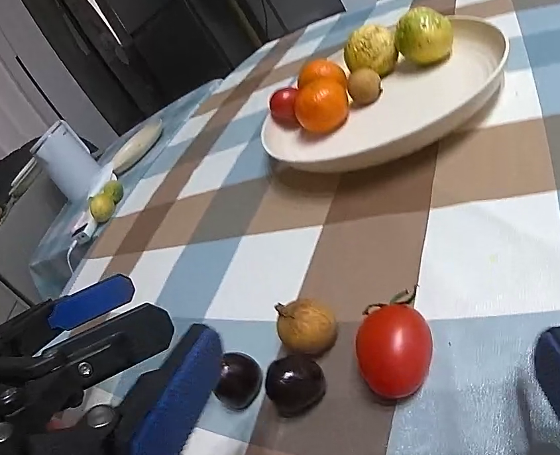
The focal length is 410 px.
Tell me how far into the scene the surface at column 191, row 277 sits, measured from the camera.
1) 709 millimetres
2) 286 millimetres
3) 1117 millimetres
4) 450 millimetres
2) 286 millimetres

distance camera the plate located at column 445, row 121
1) 211 millimetres
2) 610 millimetres
3) 1036 millimetres
4) 359 millimetres
1) 211 millimetres

How far back from the lens is the surface at column 202, row 173?
1) 413 millimetres
2) 628 millimetres
3) 955 millimetres
1) 413 millimetres

Please verify whether the lens is less than 59 millimetres from the tomato located at column 393, row 350.
1) No
2) Yes
1) No

Camera-to-brown fruit located at column 306, row 326 range?
1) 170 millimetres
2) 80 millimetres
1) 170 millimetres

